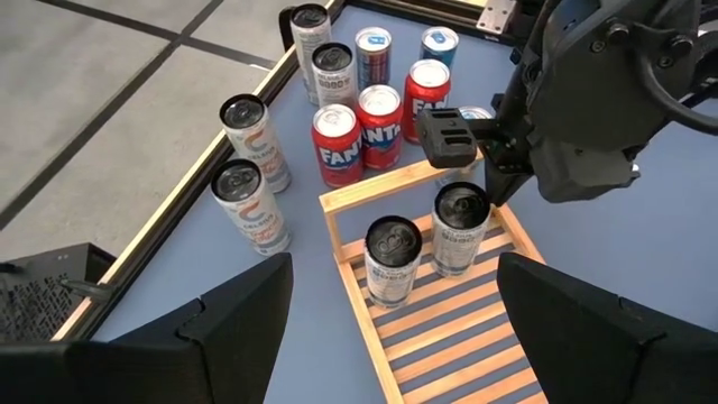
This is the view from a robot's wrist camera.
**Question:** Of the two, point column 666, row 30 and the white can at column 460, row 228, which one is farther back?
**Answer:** Farther: the white can at column 460, row 228

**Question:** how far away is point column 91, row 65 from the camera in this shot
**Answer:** About 186.9cm from the camera.

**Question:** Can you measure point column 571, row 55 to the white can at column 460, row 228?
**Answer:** I'd say 20.6cm.

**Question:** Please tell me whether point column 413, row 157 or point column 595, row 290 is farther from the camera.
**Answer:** It would be point column 413, row 157.

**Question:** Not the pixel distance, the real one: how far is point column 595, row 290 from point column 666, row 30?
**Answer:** About 14.3cm.

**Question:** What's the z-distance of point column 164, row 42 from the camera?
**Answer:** I'd estimate 195.5cm.

